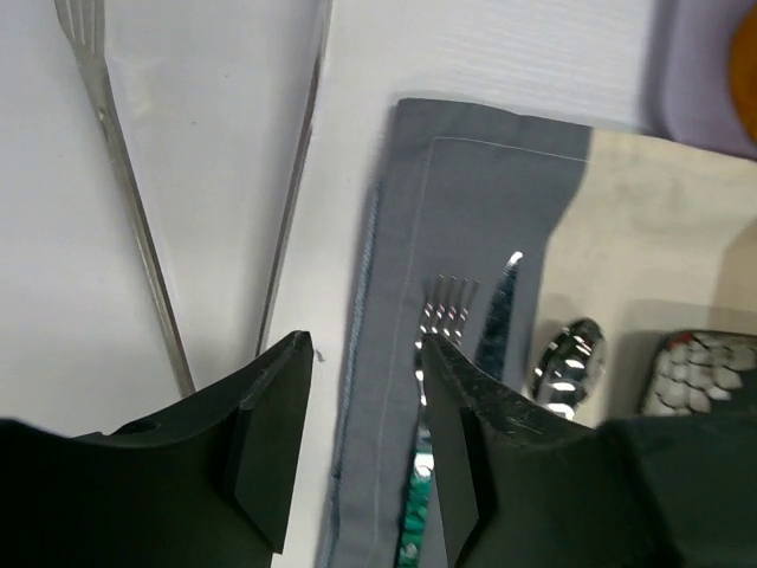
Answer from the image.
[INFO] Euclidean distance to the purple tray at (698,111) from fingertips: 25.5 centimetres.
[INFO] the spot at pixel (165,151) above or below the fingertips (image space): Above.
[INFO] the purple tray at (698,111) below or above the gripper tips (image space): Above.
